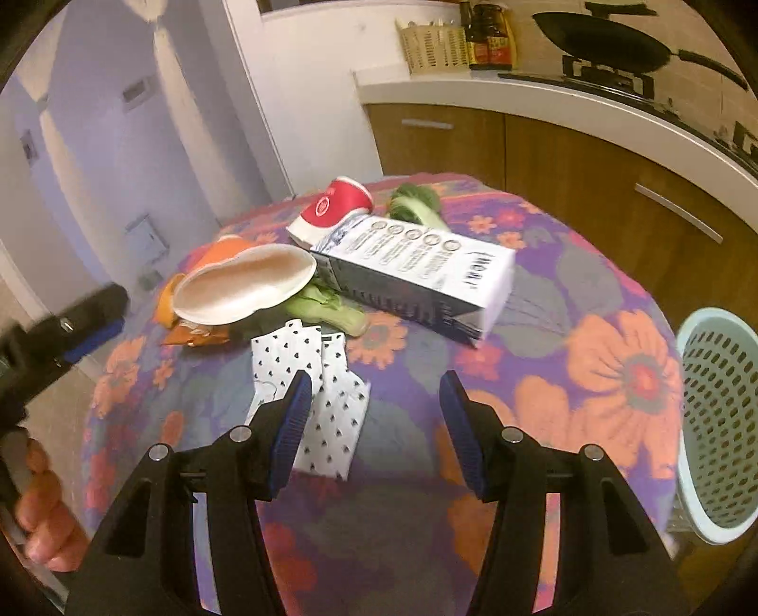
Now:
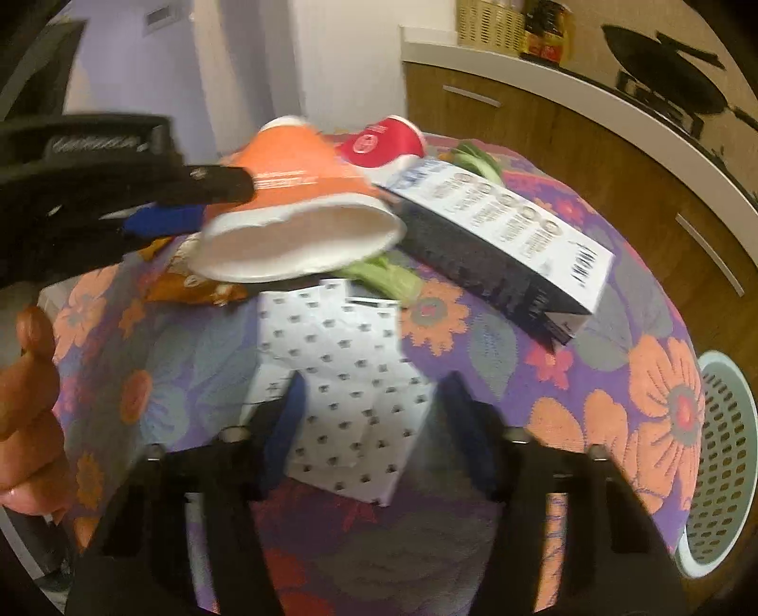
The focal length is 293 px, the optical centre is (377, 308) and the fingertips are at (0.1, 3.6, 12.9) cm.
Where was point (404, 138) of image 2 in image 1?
[349, 196]
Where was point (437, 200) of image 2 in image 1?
[355, 252]
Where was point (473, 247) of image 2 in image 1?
[385, 281]
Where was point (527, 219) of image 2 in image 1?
[430, 245]
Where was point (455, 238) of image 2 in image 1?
[371, 278]
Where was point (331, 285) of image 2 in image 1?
[290, 324]
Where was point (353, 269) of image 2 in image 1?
[312, 314]
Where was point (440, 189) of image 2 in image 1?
[358, 241]
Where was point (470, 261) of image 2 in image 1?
[389, 293]
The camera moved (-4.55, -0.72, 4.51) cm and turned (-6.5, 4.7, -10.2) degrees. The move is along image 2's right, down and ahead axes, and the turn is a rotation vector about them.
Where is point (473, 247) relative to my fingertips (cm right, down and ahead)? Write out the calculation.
In image 1: (385, 281)
Lens distortion: small
Corrected for the turn = (385, 281) rotated by (6.5, -4.7, 10.2) degrees = (369, 247)
Shift in x = 369 - 473 = -104 px
Pixels from centre = 369 - 377 = -8 px
Depth = (focal length * move right - pixels from centre * move ahead) / shift = (293 * (-4.55) - (-8) * 4.51) / (-104) = (-1333.15 - (-36.08)) / (-104) = -1297.07 / (-104) = 12.5 cm
Right of the camera ~ 4.3 cm
Down from the camera ~ -2.7 cm
Offset = (right, down, depth) - fingertips = (4.3, -2.7, 12.5) - (0.1, 3.6, 12.9) = (4.2, -6.3, -0.4) cm
Between the fingers? no
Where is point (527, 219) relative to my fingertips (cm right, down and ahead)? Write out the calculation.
In image 1: (430, 245)
Lens distortion: too large to triangulate
Estimated depth ~ 13.2 cm
Right of the camera ~ 7.8 cm
Down from the camera ~ -4.6 cm
Offset = (right, down, depth) - fingertips = (7.8, -4.6, 13.2) - (0.1, 3.6, 12.9) = (7.7, -8.2, 0.3) cm
Between the fingers? no
